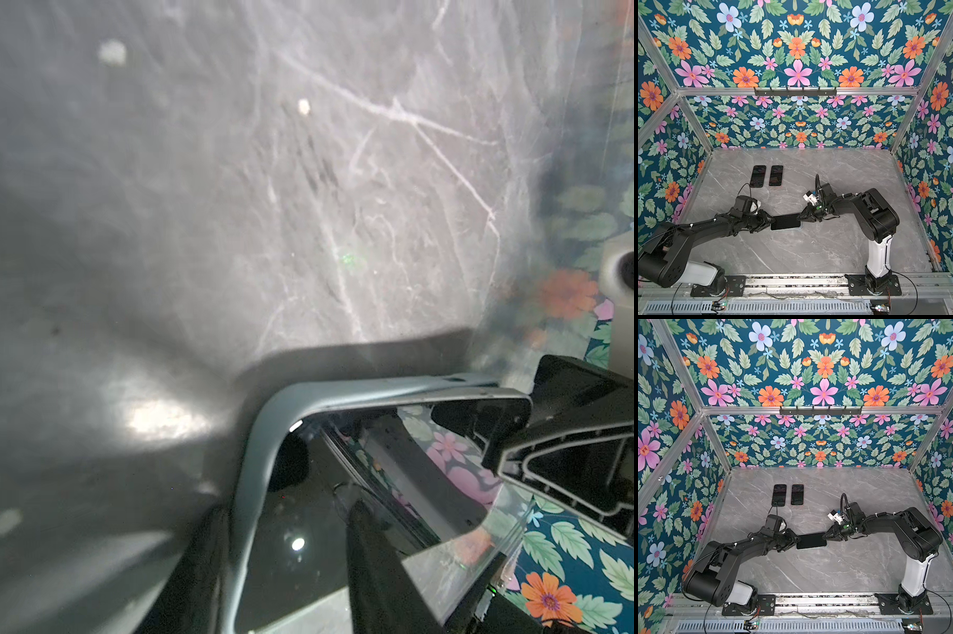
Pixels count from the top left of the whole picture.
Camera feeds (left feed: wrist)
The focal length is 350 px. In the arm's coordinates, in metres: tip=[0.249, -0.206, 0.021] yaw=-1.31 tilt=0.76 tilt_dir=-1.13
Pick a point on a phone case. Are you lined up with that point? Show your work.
Phone case: pixel (260, 434)
Going straight down, the gripper lands at: (277, 515)
Gap right in the image ≈ -0.001 m
Gap up in the image ≈ 0.022 m
Image right, in the arm's axes = (cos(yaw), sin(yaw)) = (cos(-1.31), sin(-1.31)) = (0.258, -0.966)
Image up, in the arm's axes = (-sin(yaw), cos(yaw)) = (0.966, 0.258)
Move = gap right * image right + gap up * image up = -0.001 * (0.258, -0.966) + 0.022 * (0.966, 0.258) = (0.021, 0.007) m
Target = tip + move = (0.249, -0.206) + (0.021, 0.007) = (0.270, -0.199) m
Length of the move = sqrt(0.021^2 + 0.007^2) = 0.022 m
Lined up (within 0.02 m)? 0.022 >= 0.02, so no
